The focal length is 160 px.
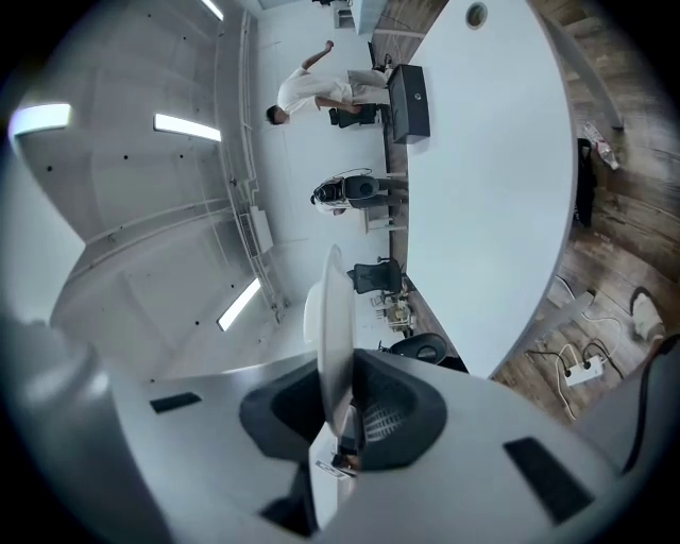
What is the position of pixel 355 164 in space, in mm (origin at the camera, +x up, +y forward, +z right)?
(2068, 2809, 213)

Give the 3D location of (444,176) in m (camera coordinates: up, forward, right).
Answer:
(0.252, 0.358, 0.271)

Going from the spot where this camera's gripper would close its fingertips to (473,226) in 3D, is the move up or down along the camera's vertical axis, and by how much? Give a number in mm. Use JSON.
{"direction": "up", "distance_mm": 150}

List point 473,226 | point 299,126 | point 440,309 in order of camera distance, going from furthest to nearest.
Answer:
1. point 299,126
2. point 440,309
3. point 473,226

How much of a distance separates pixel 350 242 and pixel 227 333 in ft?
9.519

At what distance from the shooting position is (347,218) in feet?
10.664

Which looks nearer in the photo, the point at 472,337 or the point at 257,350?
the point at 472,337

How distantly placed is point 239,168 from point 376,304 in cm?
410.6

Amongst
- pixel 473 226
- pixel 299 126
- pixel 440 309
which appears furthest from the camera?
pixel 299 126

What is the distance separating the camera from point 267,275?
10.656ft

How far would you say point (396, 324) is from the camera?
2739mm

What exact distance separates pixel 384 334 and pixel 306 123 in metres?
4.439

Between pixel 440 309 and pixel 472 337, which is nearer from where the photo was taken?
pixel 472 337

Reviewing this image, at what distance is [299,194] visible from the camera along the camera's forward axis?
3067mm

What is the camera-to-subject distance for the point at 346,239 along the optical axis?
3.434 m

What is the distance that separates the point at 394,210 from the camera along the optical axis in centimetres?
303.6

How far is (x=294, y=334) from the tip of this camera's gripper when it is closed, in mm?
3490

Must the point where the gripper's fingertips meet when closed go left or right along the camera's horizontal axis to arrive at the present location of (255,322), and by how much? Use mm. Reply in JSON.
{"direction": "left", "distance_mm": 1796}

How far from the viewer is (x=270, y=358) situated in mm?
2670

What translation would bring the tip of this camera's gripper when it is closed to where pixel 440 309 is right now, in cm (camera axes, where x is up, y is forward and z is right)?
(-8.0, 37.5, 32.6)

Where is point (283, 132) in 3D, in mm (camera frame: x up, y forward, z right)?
(2763, 2524, -1229)

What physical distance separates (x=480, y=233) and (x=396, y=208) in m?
2.919

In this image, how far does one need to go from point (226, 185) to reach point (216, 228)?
2.528ft

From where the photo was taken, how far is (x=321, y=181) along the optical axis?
9.707 feet

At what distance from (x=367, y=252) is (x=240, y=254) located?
2678 mm

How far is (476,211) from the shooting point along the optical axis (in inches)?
10.94

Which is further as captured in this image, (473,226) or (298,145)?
(298,145)
